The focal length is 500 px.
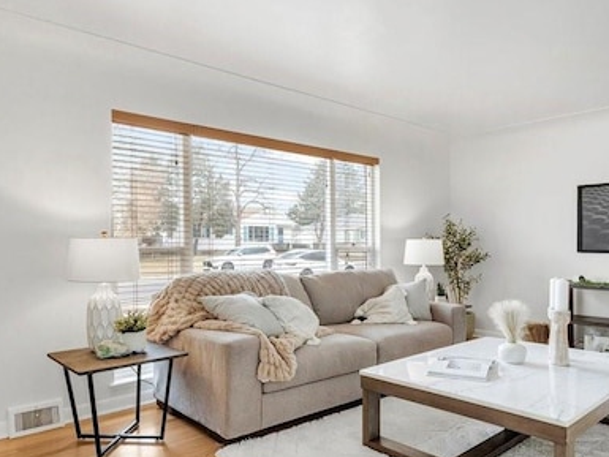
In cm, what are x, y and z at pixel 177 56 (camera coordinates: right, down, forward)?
(-89, -120, 360)

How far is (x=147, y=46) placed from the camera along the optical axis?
3.43m

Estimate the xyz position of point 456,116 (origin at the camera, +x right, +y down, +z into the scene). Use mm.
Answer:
(1548, -1132, 5161)

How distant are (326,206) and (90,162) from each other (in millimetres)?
2295

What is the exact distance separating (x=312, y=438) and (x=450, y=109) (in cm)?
348

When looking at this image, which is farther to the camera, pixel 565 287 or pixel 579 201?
pixel 579 201

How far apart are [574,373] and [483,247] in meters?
3.41

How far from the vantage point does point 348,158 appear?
5.05 m

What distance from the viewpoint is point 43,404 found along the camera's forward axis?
2.99m

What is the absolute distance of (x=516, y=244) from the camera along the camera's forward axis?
5.51 meters

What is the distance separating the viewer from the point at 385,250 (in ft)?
17.6

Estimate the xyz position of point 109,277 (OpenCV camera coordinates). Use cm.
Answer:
(-108, 28, 277)

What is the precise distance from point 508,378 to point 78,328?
8.47ft

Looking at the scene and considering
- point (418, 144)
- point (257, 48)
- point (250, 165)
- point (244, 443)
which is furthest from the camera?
point (418, 144)

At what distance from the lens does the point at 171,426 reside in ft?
9.91

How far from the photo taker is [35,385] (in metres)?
2.99

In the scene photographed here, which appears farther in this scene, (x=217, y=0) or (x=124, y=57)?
(x=124, y=57)

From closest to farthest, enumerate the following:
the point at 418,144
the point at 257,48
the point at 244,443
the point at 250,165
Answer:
the point at 244,443 → the point at 257,48 → the point at 250,165 → the point at 418,144

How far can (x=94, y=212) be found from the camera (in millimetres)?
3303

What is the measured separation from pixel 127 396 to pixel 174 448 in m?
0.82

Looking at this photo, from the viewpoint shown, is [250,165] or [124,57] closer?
[124,57]

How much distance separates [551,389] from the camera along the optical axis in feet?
7.42

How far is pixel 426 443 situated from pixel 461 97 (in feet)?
10.0
